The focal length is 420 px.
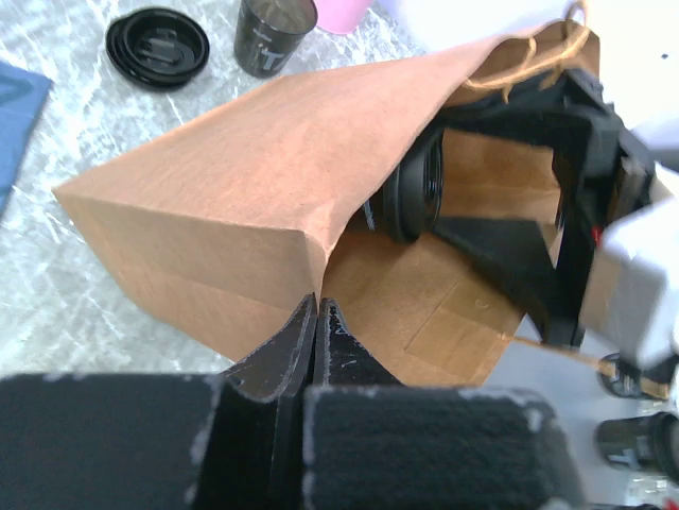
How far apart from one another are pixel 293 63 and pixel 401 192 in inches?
15.92

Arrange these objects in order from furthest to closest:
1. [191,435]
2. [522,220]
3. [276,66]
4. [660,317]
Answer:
1. [276,66]
2. [522,220]
3. [660,317]
4. [191,435]

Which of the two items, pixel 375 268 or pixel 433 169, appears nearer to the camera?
pixel 433 169

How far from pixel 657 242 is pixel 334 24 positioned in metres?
0.596

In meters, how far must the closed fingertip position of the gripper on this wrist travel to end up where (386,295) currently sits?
0.132

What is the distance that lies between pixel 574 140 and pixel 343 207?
106 millimetres

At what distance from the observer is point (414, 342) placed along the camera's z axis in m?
0.243

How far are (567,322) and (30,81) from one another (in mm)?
496

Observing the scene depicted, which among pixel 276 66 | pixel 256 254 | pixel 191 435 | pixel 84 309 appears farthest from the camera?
pixel 276 66

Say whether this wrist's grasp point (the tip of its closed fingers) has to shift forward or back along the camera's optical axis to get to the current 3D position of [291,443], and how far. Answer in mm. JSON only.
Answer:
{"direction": "back", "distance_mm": 99}

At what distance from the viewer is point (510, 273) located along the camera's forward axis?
235 millimetres

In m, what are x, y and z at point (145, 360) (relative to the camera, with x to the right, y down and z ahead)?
(-0.173, 0.092, 0.371)

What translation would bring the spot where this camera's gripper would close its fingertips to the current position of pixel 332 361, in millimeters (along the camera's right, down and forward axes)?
(5, 4, -62)

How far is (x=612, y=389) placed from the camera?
631mm

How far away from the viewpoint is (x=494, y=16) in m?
0.652

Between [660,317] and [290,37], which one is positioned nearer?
[660,317]

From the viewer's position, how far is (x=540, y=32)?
213mm

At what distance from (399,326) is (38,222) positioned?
0.332 m

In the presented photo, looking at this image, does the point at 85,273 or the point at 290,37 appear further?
the point at 290,37

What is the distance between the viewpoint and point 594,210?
19.8 cm

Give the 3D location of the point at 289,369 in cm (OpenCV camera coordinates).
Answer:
(-1.0, 2.2, 8.3)

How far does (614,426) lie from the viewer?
58.9cm

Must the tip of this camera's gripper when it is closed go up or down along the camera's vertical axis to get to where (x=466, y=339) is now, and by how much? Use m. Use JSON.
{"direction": "down", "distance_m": 0.028}

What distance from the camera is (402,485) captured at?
1.14 inches

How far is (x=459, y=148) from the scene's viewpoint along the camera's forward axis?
284mm

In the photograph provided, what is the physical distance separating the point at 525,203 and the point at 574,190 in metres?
0.063

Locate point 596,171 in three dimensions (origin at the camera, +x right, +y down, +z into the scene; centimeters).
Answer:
(10.4, -3.4, 16.5)
